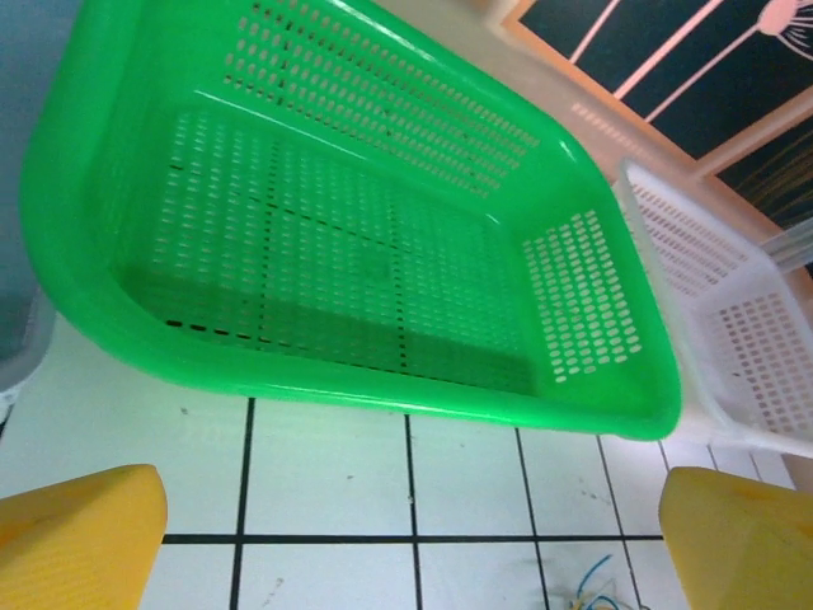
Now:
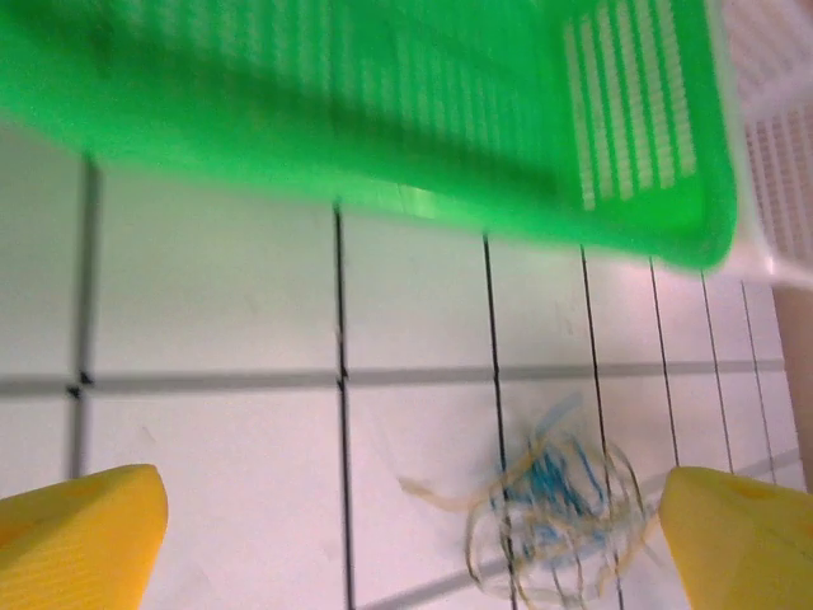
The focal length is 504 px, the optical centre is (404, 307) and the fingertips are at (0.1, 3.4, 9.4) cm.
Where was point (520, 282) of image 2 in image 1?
[548, 461]
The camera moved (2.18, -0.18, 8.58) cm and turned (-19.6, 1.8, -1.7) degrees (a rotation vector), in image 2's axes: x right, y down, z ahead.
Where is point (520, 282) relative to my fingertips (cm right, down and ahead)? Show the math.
Same point in image 1: (548, 461)
Lens distortion: small
Without the rotation = (548, 461) rotated by (19.6, -1.8, 1.7) degrees = (523, 287)
Parallax in y = 287 - 282 = 5 px, too small to triangulate
Estimated depth ≈ 31.0 cm
Right of the camera = (x - centre x) * depth / focal length = (520 - 404) * 31.0 / 504 = 7.1 cm
Down from the camera = (y - centre y) * depth / focal length = (282 - 307) * 31.0 / 504 = -1.5 cm
From the fingertips = (right, down, depth) - fingertips = (7.1, -1.5, 31.0) - (0.1, 3.4, 9.4) = (7.0, -4.9, 21.6) cm
Is that point where the fingertips would close? no
